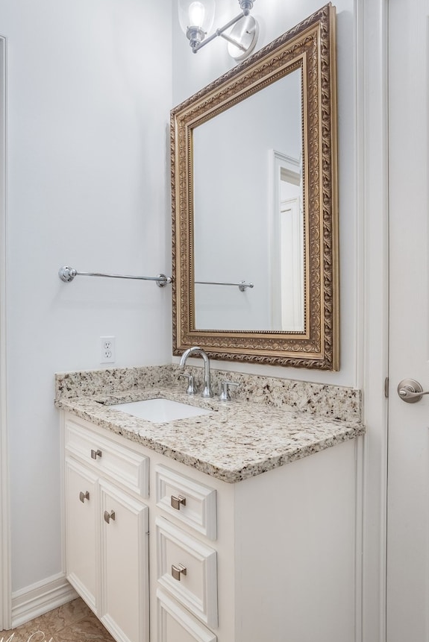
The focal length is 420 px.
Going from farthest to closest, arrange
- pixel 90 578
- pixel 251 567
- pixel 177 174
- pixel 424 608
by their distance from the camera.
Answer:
pixel 177 174, pixel 90 578, pixel 424 608, pixel 251 567

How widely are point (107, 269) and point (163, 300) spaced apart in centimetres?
32

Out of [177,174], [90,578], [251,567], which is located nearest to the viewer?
[251,567]

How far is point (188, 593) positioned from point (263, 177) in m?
1.34

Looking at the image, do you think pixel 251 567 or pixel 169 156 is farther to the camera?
pixel 169 156

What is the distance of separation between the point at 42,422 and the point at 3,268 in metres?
0.62

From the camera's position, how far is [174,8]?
6.65ft

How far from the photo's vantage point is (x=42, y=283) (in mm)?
1635

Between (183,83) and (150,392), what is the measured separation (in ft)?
4.76

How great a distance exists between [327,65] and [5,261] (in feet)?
4.21

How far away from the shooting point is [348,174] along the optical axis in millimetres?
1297

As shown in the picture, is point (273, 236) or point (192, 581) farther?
point (273, 236)

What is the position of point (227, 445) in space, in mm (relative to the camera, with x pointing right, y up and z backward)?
(32, -319, -1071)

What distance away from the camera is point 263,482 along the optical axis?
99 cm

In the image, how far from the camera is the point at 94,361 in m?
1.79

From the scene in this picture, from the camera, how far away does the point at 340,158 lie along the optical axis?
1316mm

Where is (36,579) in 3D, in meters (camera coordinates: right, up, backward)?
(-0.70, -1.02, -1.63)

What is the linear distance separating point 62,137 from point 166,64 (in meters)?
0.70

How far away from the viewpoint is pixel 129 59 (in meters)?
1.87

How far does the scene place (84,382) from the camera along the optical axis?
1.74 m

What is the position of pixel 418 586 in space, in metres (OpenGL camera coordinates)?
(0.57, -0.75, -1.19)

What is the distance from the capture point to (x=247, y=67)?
1.58 metres

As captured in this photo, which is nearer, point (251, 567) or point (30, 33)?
point (251, 567)
